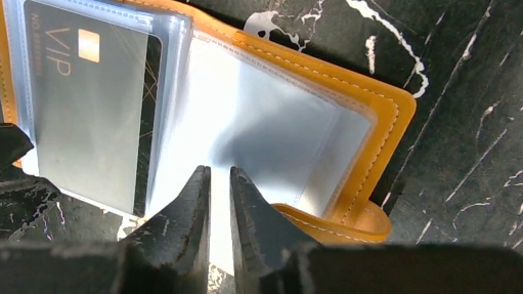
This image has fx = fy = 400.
(1) How far away along the pointing direction is the thin credit card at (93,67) from the gripper fingertips?
A) 11.5 cm
B) 5.8 cm
C) 22.8 cm
D) 2.9 cm
Solution: D) 2.9 cm
(2) What is the distance between the camera and the card holder at (337,212)?
A) 13.5 cm
B) 8.1 cm
C) 2.9 cm
D) 4.8 cm
Solution: A) 13.5 cm
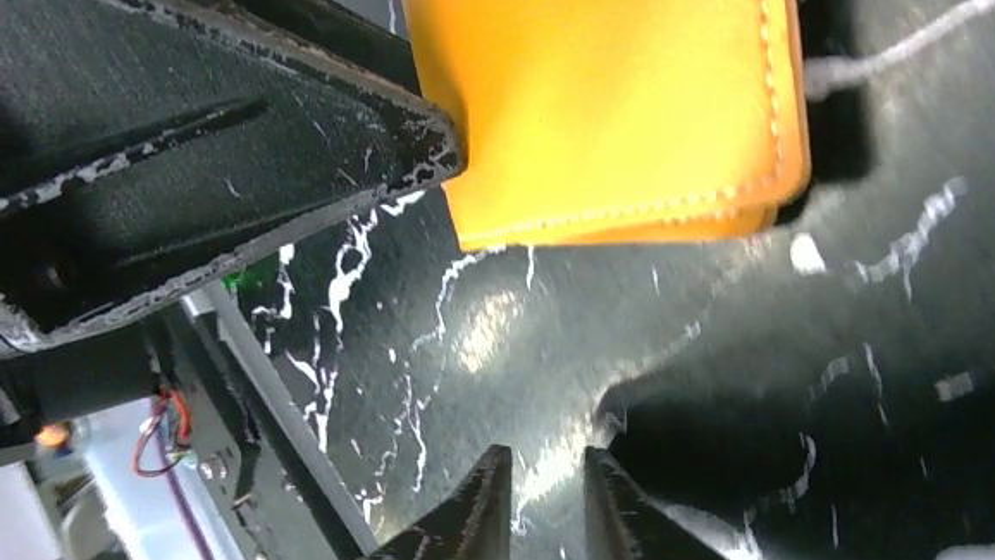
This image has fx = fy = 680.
(3) How far away along the pointing direction is the card holder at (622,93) from the gripper fingertips?
Solution: 1.6 cm
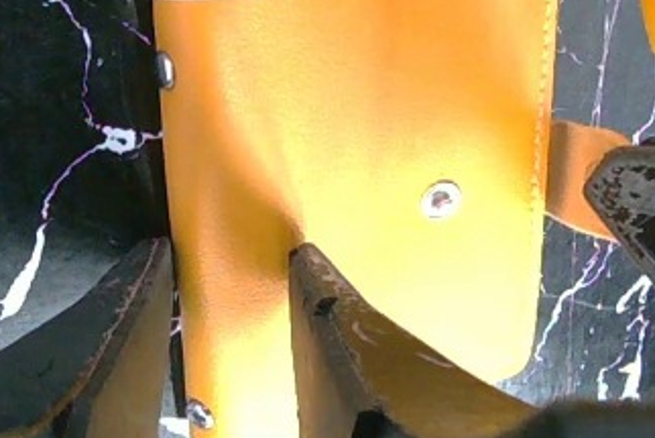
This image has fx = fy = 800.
(4) How far away along the pointing direction is the orange cover at (348,80) from the gripper fingertips?
Solution: 1.8 cm
